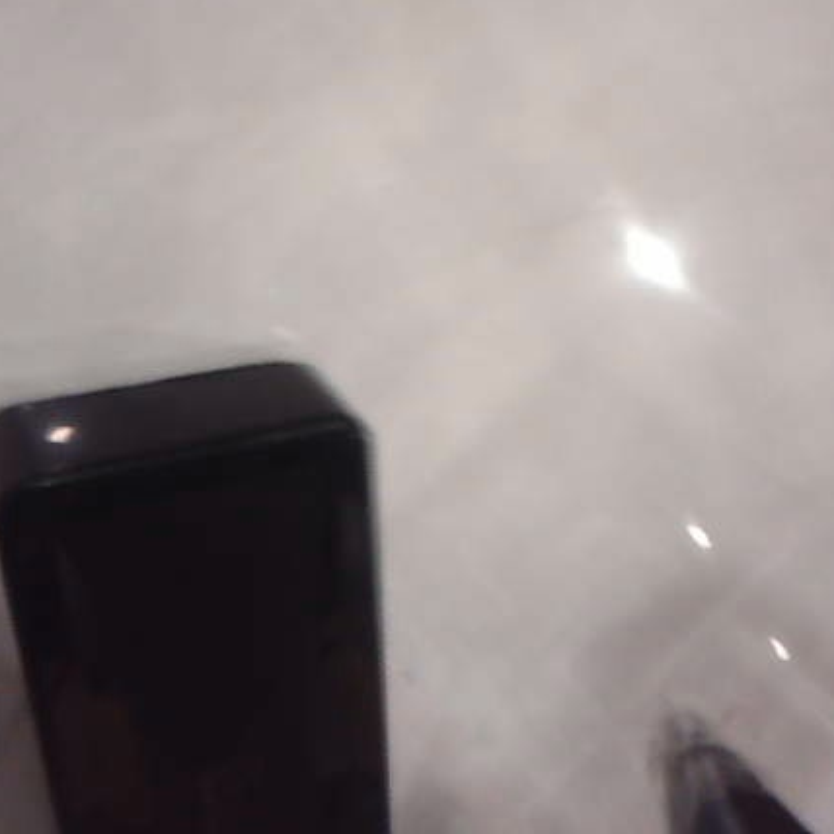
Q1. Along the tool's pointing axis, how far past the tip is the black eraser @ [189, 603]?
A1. 2.8 cm

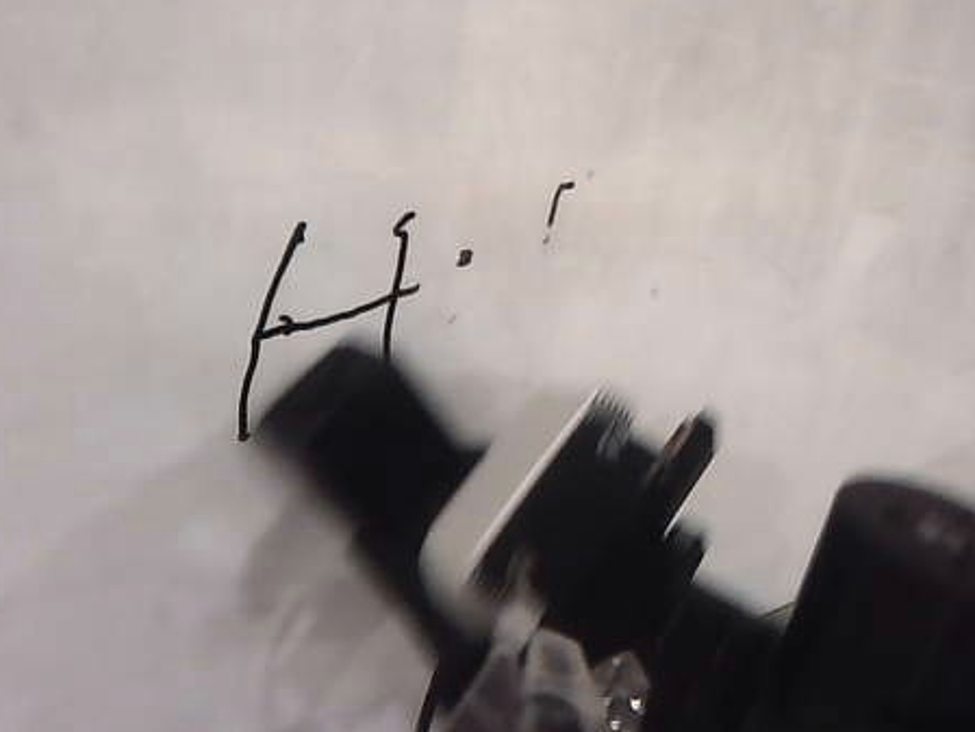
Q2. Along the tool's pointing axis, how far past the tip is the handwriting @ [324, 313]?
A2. 24.2 cm

